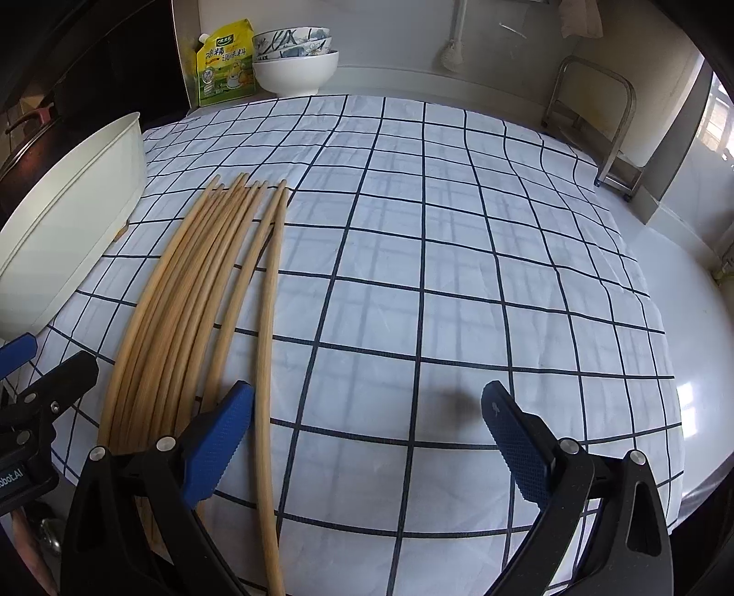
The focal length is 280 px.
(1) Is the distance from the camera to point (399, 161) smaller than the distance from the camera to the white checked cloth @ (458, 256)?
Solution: no
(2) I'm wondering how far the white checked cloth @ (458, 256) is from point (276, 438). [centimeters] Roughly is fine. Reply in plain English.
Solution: Roughly 14 cm in a straight line.
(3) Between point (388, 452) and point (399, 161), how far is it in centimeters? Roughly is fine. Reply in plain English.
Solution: I get 22 cm.
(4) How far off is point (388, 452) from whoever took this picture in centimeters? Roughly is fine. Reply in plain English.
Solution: Its depth is about 10 cm.
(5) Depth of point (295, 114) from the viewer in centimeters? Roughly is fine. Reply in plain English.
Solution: 27 cm.
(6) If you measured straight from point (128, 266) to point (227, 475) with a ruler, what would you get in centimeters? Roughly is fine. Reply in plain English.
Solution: The distance is about 16 cm.
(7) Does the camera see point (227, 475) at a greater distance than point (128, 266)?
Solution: no
